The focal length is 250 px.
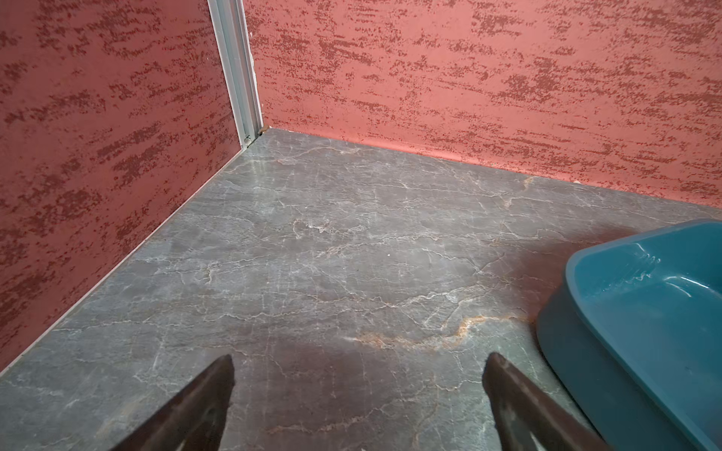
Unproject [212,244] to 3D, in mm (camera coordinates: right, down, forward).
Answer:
(-145, 20, 252)

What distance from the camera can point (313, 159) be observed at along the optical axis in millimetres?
380

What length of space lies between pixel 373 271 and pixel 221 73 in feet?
1.22

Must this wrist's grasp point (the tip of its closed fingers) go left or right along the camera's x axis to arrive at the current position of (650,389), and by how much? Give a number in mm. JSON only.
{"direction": "right", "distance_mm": 145}

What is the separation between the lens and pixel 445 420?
0.17 m

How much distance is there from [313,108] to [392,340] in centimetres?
37.5

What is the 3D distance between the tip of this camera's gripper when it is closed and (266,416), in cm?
10.8

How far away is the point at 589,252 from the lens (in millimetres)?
188

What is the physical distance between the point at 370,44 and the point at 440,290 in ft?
1.07

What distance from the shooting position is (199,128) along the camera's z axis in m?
0.36

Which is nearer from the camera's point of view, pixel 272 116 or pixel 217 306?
pixel 217 306

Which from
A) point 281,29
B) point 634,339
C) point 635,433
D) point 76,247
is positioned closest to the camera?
point 635,433

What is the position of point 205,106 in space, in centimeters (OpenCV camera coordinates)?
(-22.3, -16.0, 36.9)

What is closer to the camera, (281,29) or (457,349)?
(457,349)

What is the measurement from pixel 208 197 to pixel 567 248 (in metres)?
0.42

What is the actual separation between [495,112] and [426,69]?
4.76 inches

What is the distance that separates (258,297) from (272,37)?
362mm

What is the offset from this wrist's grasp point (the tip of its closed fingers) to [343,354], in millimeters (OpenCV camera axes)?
(-11, 41, 96)

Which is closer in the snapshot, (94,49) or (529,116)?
(94,49)

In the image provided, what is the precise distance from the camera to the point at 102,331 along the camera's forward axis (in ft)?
0.61

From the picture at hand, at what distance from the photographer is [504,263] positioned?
26.4 centimetres

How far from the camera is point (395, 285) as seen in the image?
0.774 feet

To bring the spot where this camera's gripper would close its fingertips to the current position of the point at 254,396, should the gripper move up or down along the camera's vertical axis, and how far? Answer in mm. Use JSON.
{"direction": "down", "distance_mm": 56}

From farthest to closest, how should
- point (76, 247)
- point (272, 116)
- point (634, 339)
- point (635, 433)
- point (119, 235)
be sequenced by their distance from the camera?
point (272, 116), point (119, 235), point (76, 247), point (634, 339), point (635, 433)

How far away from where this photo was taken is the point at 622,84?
13.04 inches

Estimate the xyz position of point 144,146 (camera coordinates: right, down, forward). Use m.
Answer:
(-0.245, -0.083, 0.290)

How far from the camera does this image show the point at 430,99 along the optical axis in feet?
1.28
